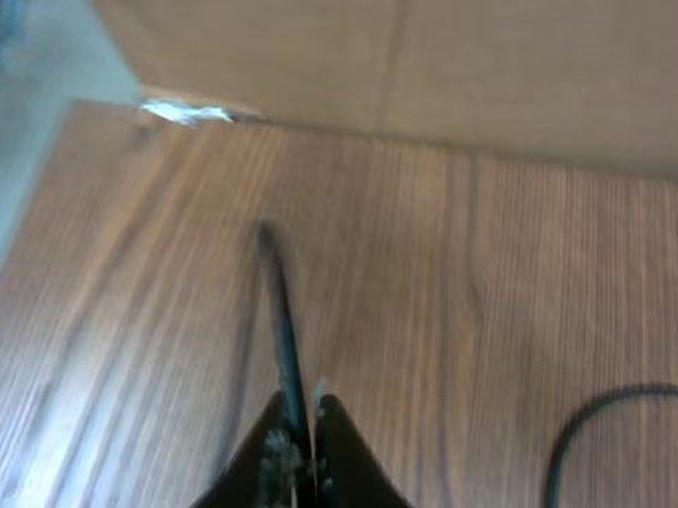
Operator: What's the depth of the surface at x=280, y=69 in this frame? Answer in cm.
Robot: 24.5 cm
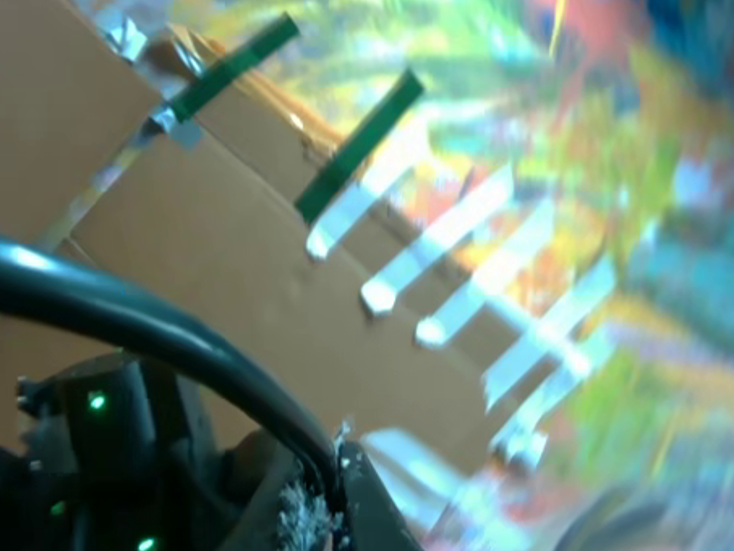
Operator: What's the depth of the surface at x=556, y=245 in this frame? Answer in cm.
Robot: 96.7 cm
